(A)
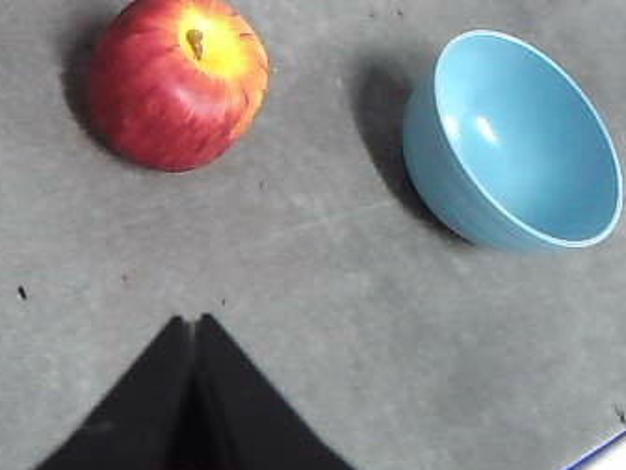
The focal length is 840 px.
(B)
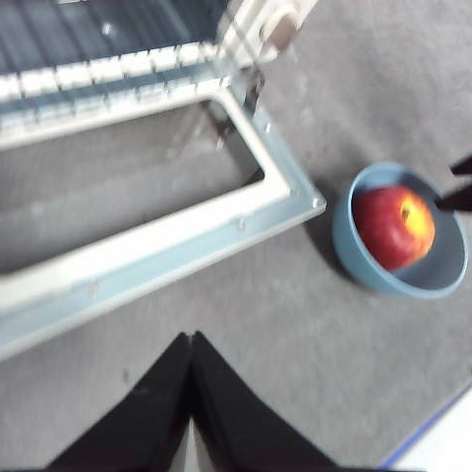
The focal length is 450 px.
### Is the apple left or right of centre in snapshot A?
left

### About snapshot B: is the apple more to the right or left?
right

